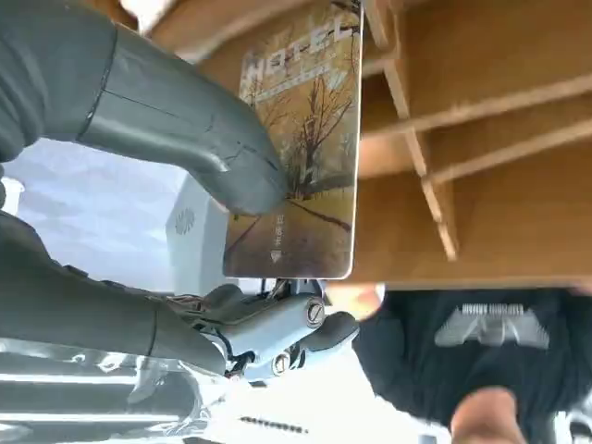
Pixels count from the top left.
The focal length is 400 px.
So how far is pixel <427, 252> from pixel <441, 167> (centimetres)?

7.8 cm.

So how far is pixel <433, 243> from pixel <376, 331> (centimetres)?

59.7 cm.

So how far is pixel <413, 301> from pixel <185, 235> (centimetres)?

79.6 cm.

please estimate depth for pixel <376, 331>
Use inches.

31.1 in.

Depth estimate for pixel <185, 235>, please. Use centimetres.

133.5 cm.

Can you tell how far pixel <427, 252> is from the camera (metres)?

0.236 m.

